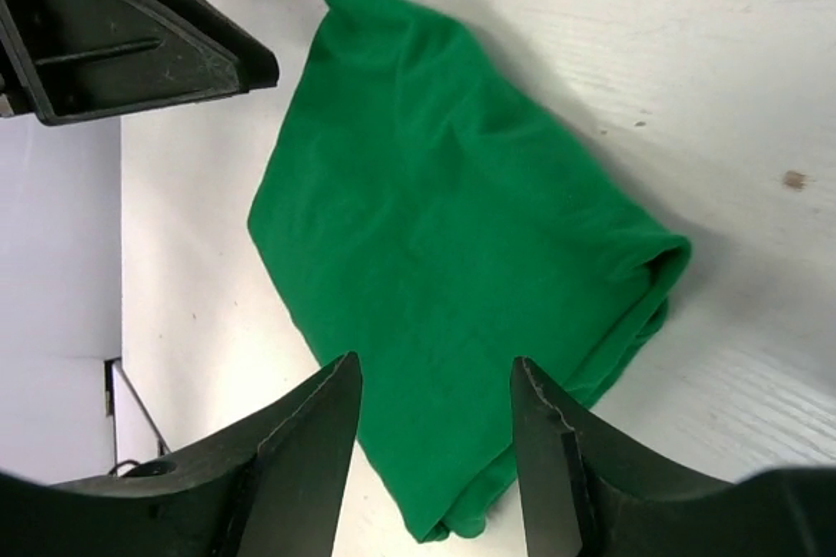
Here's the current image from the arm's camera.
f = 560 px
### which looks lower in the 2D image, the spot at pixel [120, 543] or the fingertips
the spot at pixel [120, 543]

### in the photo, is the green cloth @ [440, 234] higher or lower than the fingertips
higher

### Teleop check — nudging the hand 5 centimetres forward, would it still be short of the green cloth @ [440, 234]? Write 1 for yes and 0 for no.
1

